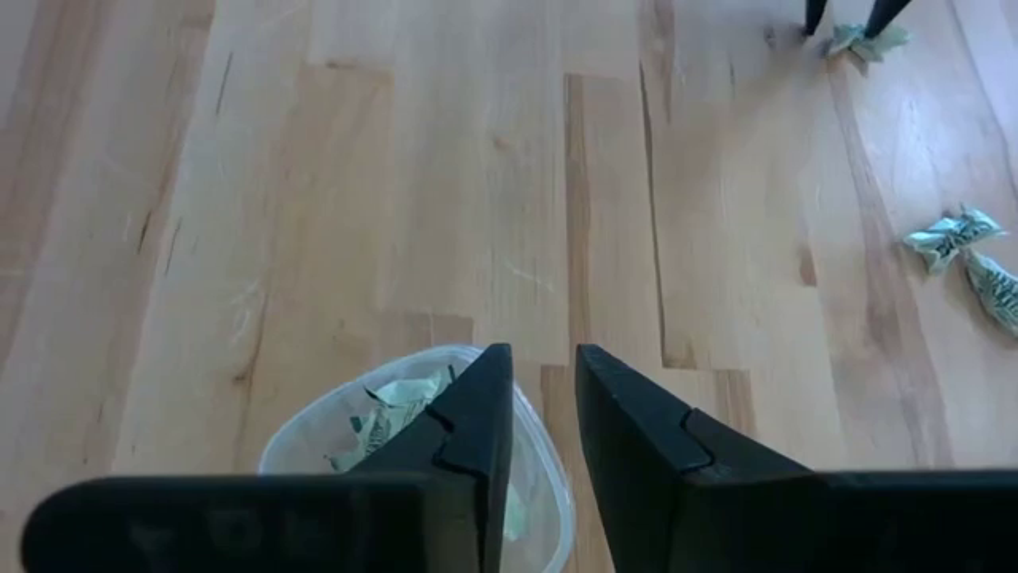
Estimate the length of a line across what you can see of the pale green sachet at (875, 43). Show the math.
Physical size ~ 4.5 cm
Edge pixels: (831, 43), (905, 43)
Size in the image = 905 - 831 = 74 px
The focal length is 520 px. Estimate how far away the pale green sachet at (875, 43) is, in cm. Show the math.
Depth = focal length * physical size / size in the image = 520 * 4.5 / 74 = 31.6 cm
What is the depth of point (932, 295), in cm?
27.0
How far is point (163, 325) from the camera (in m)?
0.207
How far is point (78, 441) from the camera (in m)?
0.191
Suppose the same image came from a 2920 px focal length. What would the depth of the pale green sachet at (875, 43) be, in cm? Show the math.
Depth = focal length * physical size / size in the image = 2920 * 4.5 / 74 = 177.6 cm
